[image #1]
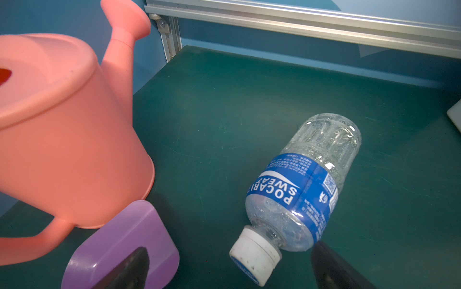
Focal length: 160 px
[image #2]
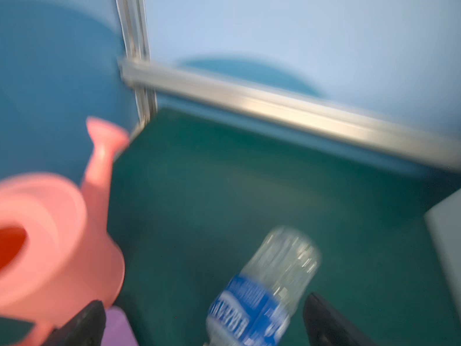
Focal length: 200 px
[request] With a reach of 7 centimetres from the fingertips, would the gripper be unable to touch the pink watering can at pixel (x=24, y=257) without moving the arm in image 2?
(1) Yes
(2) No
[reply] 1
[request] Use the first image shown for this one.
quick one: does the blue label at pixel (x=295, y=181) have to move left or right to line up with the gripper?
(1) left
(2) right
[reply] 1
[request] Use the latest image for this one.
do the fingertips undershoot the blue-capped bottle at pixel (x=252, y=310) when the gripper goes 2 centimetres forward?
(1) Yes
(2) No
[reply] 1
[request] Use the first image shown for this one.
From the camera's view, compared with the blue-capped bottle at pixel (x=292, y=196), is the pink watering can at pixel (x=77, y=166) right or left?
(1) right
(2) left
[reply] 2
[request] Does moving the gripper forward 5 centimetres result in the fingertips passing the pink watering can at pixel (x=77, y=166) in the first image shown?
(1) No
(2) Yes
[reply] 2
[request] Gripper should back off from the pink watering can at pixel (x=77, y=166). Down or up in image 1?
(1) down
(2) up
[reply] 1
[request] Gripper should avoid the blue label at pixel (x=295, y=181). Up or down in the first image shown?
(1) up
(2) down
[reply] 2
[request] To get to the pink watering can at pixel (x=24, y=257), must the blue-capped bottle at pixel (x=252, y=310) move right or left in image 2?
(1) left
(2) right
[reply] 1
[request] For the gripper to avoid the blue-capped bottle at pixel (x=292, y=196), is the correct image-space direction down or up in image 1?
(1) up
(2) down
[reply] 2
